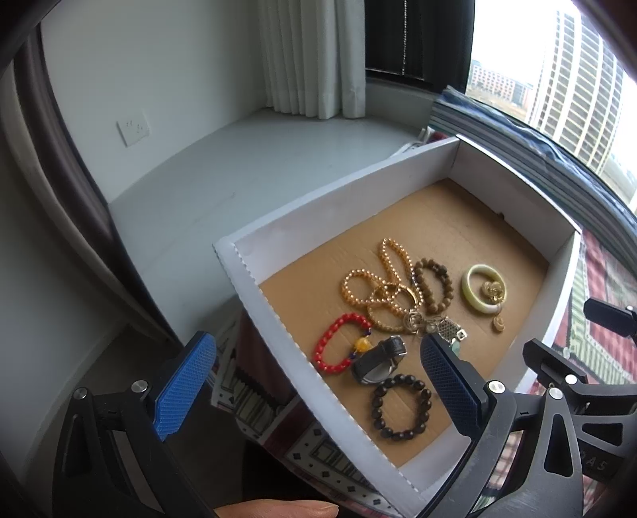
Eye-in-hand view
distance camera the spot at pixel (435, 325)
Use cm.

26.7

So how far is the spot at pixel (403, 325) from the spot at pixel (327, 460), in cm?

18.1

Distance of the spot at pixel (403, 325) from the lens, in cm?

28.1

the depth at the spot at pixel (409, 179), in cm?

38.4

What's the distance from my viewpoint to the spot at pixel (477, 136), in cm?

49.3

